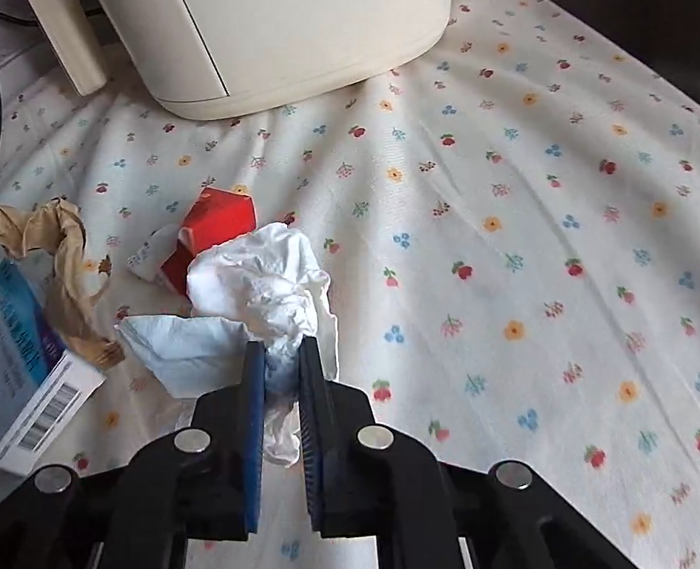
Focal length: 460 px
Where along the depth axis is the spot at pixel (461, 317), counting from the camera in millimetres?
165 mm
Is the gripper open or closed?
Nearly closed
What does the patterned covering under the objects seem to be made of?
It seems to be made of thin woven fabric.
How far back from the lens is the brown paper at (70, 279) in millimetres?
156 mm
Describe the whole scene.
A black two-fingered gripper reaches over a white cloth printed with small flowers and fruit, with crumpled white tissue at its fingertips. A red item, some crumpled brown paper and a box with a barcode lie nearby. A large cream-coloured container or appliance stands at the back.
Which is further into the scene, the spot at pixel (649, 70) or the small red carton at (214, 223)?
the spot at pixel (649, 70)
